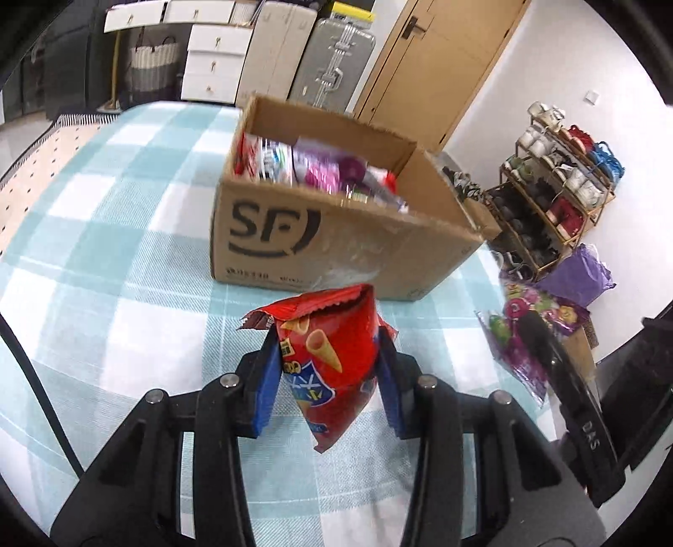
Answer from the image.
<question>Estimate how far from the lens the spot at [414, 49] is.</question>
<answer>54.2 in</answer>
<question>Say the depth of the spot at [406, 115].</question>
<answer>73.5 in</answer>
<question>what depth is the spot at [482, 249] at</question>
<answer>16.9 in</answer>
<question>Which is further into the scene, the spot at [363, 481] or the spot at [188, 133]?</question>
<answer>the spot at [188, 133]</answer>
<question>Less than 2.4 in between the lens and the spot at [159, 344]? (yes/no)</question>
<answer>no</answer>
